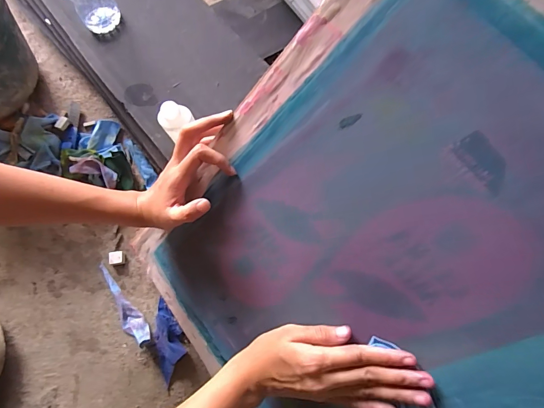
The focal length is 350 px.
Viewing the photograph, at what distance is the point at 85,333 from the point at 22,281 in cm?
12.1

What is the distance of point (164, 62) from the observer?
47.2 centimetres

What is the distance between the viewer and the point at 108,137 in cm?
51.0

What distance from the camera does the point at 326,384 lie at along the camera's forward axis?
0.321m

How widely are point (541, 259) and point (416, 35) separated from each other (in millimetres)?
166

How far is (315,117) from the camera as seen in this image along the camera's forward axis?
0.977ft

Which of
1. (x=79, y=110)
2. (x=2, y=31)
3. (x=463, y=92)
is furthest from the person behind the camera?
(x=79, y=110)

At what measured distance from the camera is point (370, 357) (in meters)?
0.313

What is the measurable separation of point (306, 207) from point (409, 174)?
8.8cm

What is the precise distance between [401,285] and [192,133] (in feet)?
0.750

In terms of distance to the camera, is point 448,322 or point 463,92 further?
point 448,322

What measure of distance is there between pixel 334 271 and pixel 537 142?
0.548 feet

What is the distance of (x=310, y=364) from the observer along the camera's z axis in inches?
12.54

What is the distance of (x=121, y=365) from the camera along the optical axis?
449 mm

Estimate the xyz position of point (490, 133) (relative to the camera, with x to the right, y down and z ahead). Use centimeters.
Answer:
(13.6, -4.6, 24.5)

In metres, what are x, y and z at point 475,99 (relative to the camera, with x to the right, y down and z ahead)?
(0.127, -0.068, 0.244)

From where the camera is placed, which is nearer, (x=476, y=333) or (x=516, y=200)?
(x=516, y=200)

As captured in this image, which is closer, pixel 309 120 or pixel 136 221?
pixel 309 120

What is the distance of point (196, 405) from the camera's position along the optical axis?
323 millimetres

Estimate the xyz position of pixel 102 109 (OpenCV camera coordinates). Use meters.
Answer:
(-0.278, -0.155, 0.531)

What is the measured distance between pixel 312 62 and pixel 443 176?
0.426 feet

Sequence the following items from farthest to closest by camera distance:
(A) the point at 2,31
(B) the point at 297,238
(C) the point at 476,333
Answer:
(A) the point at 2,31 > (B) the point at 297,238 > (C) the point at 476,333

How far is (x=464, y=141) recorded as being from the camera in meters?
0.254
